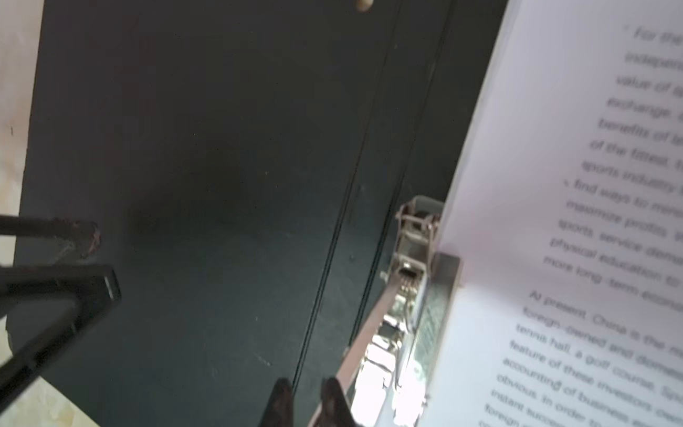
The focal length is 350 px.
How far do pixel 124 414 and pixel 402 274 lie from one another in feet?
0.653

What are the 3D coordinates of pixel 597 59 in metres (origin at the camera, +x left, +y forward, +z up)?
(-0.084, 0.125, 0.048)

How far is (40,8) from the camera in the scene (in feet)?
0.688

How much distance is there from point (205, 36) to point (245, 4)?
1.07 inches

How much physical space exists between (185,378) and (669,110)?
0.771ft

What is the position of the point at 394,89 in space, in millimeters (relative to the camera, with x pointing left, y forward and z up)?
(-21, 145, 48)

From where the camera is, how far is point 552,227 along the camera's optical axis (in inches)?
5.23

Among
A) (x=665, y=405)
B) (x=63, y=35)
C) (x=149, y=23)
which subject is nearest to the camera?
(x=665, y=405)

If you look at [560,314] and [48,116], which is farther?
[48,116]

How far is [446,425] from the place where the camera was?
5.93 inches

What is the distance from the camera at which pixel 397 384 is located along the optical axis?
152 mm

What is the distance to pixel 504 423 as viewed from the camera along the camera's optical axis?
14.4 cm

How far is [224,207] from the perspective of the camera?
0.573 feet

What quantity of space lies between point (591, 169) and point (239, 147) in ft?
0.464

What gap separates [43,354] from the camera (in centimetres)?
11.3

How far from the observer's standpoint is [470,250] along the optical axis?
141mm

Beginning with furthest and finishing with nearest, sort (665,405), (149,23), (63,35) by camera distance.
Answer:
(63,35), (149,23), (665,405)

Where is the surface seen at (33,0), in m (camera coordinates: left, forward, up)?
(0.210, 0.212, 0.136)

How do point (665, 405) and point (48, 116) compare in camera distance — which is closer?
point (665, 405)

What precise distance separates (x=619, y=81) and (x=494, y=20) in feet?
0.145

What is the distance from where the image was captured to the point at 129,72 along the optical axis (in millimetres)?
188

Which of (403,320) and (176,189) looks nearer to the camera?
(403,320)

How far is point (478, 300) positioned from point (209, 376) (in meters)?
0.141
